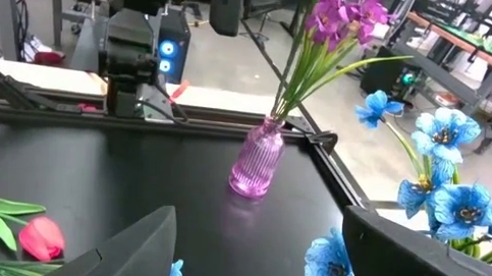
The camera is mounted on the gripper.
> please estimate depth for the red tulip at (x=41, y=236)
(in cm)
34 cm.
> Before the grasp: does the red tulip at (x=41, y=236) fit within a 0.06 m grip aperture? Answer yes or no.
Yes.
